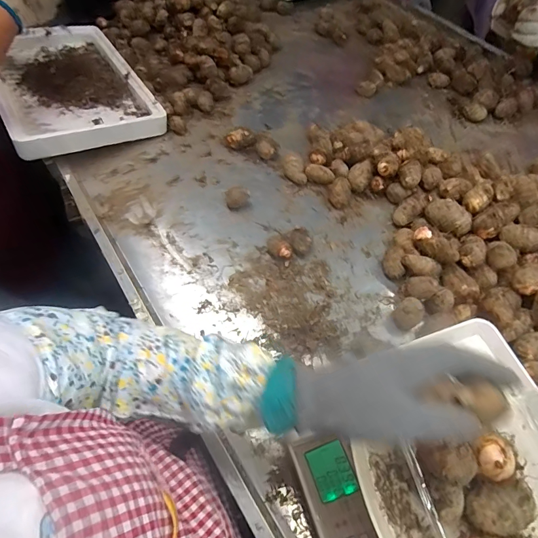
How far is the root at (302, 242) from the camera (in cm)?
65.4
